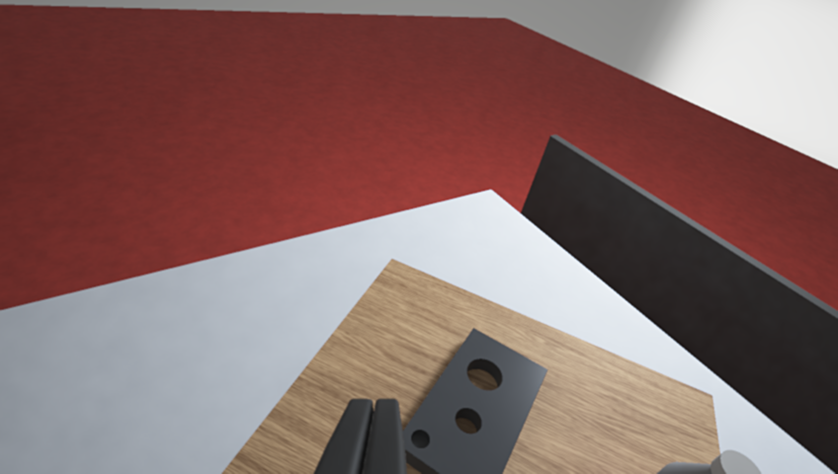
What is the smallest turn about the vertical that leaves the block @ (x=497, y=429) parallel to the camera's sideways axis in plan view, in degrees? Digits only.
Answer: 59
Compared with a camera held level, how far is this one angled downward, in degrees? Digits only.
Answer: 38
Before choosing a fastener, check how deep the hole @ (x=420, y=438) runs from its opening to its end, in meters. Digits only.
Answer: 0.010
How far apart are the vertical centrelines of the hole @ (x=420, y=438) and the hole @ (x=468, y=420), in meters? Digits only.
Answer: 0.061
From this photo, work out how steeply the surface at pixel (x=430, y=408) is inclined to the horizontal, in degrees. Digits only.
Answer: 0
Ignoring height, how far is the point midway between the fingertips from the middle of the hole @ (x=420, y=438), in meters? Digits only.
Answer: 0.198
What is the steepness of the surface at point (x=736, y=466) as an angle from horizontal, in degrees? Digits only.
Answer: 0
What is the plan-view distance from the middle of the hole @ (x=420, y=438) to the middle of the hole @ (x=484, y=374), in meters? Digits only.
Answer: 0.121
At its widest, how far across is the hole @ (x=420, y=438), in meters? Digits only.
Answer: 0.021
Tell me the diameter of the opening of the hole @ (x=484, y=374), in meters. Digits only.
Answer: 0.046
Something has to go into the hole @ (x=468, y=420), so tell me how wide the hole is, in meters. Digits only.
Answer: 0.031
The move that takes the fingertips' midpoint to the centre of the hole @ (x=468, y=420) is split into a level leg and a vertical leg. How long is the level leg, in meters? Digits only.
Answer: 0.246
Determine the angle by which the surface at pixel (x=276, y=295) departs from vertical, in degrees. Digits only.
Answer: 90
